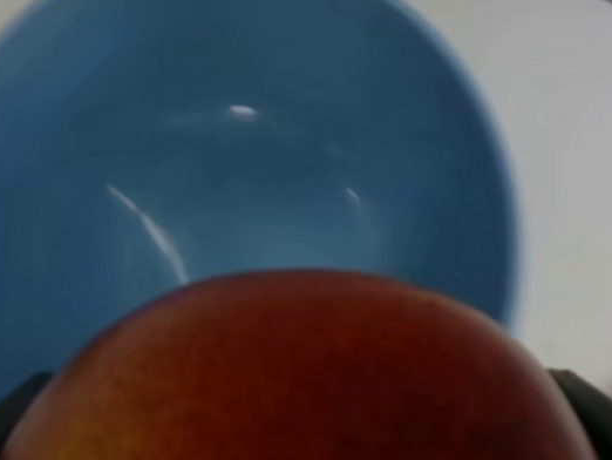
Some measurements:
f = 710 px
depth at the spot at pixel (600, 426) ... 9.8 cm
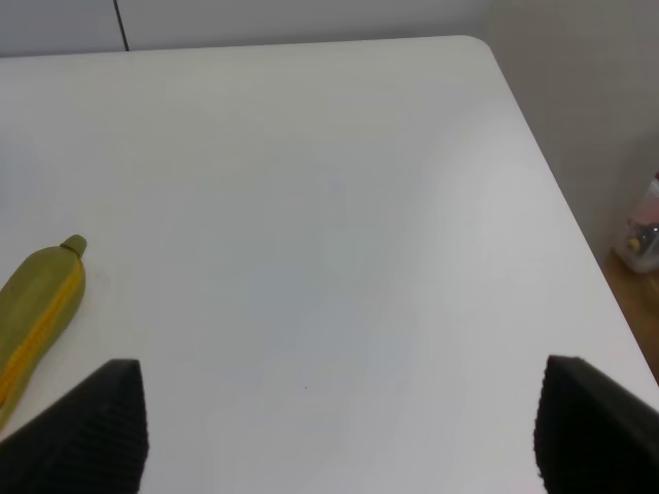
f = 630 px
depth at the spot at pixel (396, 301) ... 47.5 cm
